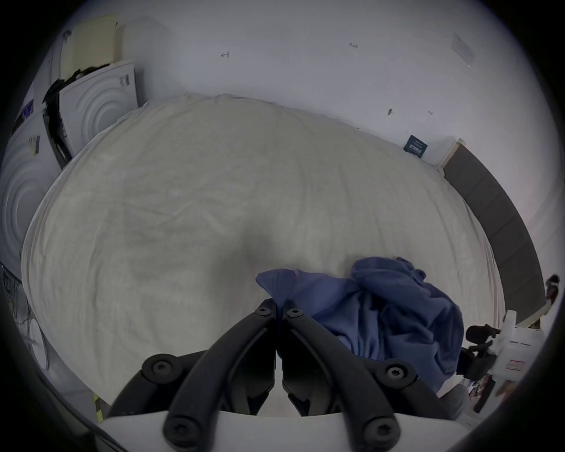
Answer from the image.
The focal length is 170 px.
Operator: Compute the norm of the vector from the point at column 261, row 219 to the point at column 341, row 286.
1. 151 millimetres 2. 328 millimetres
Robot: 1. 151 millimetres
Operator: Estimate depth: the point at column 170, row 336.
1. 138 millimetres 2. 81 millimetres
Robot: 1. 138 millimetres
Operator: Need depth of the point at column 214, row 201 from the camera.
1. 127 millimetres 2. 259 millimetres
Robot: 2. 259 millimetres
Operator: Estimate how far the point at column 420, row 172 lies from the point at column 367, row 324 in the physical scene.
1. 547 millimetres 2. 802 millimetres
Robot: 2. 802 millimetres
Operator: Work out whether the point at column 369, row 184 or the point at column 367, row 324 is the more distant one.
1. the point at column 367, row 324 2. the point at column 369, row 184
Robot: 2. the point at column 369, row 184
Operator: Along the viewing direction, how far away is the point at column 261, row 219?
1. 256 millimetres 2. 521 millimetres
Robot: 1. 256 millimetres
